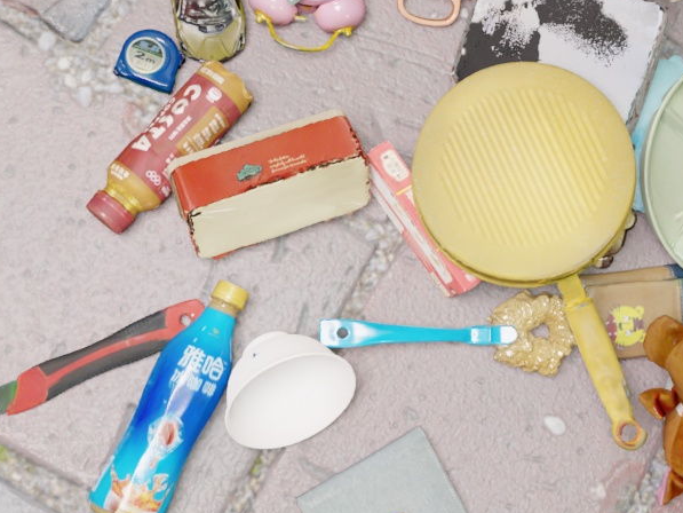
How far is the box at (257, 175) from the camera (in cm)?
93.4
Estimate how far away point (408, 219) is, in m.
0.96
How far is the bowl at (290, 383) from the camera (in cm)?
92.0
